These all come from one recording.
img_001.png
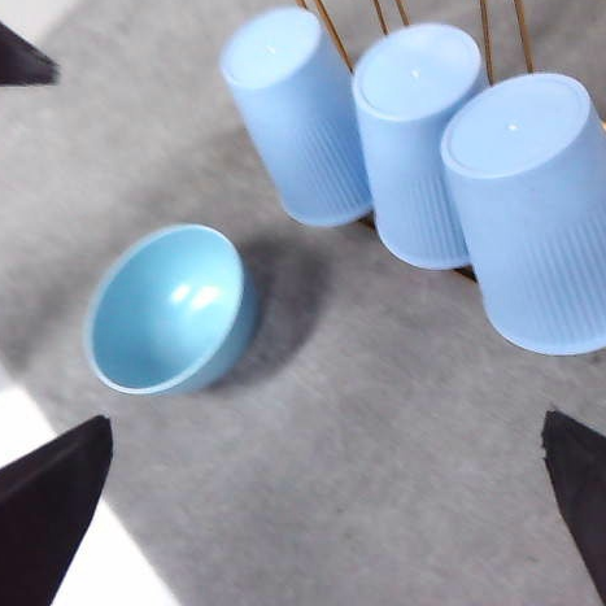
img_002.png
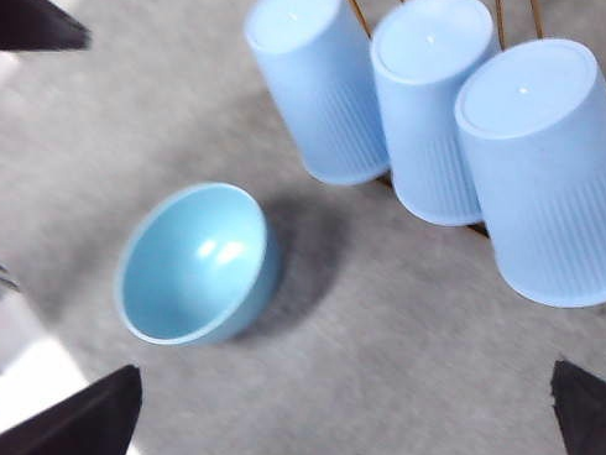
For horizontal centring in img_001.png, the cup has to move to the left.
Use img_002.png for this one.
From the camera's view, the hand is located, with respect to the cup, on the left.
